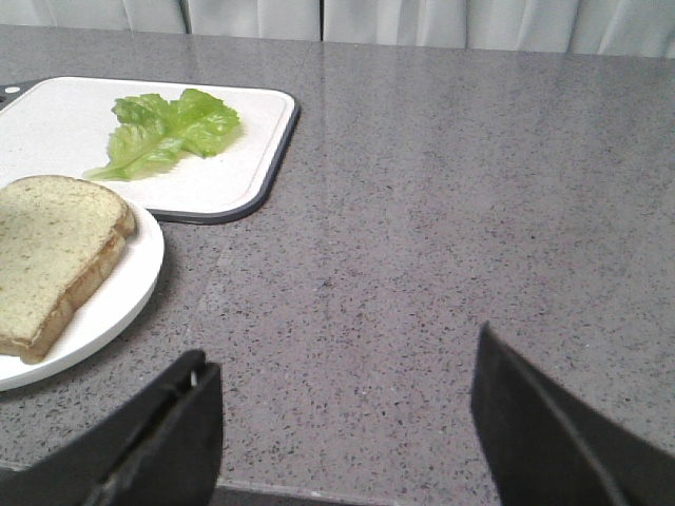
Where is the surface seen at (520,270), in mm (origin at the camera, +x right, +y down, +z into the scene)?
(136, 22, 380)

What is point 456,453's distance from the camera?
0.893ft

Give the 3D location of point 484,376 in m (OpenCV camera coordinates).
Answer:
(0.031, 0.028, 0.106)

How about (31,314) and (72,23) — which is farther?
(72,23)

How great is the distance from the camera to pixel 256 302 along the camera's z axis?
0.353m

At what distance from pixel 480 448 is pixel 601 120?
42.8cm

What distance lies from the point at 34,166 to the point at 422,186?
0.349 m

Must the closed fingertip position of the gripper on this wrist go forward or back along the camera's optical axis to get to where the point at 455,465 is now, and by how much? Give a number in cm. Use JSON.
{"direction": "forward", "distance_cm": 15.1}

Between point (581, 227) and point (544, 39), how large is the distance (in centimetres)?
40.1

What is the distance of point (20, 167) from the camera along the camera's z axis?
1.539 ft

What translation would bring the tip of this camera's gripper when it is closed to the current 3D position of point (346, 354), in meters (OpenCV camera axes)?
(0.004, 0.038, 0.204)

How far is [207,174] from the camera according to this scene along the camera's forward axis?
46.5 centimetres

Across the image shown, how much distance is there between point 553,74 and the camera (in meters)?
0.659

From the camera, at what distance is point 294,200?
445mm

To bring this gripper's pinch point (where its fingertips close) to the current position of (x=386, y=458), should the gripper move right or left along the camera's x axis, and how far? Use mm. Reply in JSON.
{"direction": "right", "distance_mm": 24}

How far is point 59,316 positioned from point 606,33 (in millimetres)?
726

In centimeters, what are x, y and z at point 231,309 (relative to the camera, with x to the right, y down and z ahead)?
(-6.9, 4.6, 34.8)

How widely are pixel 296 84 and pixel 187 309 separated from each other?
1.215 ft

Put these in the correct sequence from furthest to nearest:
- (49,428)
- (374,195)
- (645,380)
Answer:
(374,195), (645,380), (49,428)

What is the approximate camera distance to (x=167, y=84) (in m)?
0.607

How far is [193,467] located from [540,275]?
12.97 inches

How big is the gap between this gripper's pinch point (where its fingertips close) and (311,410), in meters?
0.186

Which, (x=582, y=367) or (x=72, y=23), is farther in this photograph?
(x=72, y=23)

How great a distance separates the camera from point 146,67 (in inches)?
26.03

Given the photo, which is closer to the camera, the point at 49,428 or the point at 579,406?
the point at 579,406

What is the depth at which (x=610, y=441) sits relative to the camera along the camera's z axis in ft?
0.242

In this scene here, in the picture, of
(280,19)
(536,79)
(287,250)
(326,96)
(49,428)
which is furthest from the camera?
(280,19)
